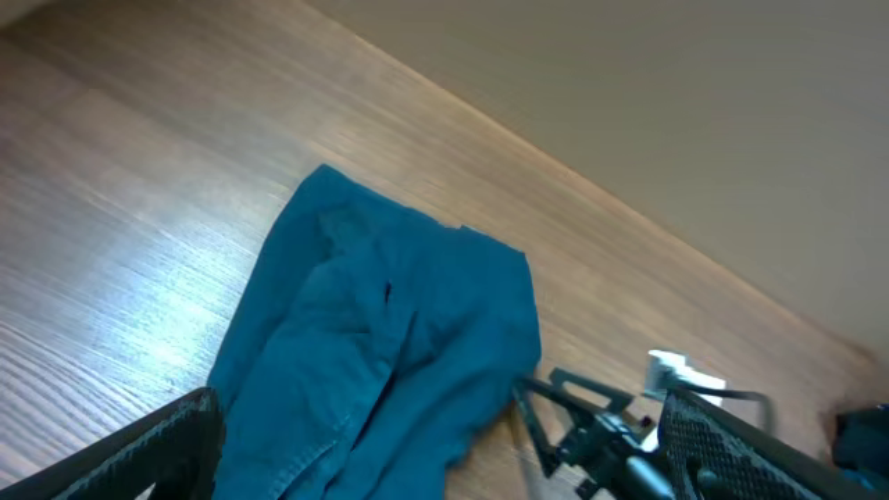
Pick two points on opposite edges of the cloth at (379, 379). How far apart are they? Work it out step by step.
Physical size ≈ 26.4 cm
Edge pixels: (235, 316), (484, 426)
Size in pixels = sqrt((484 - 235)^2 + (426 - 316)^2) = 272 px
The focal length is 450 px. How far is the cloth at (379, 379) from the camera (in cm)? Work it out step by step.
Depth = focal length * physical size / size in pixels = 450 * 26.4 / 272 = 43.7 cm
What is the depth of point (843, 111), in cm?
42.2
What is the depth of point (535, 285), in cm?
54.5
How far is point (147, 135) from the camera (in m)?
0.473
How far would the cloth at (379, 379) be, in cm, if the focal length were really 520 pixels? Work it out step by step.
Depth = focal length * physical size / size in pixels = 520 * 26.4 / 272 = 50.5 cm
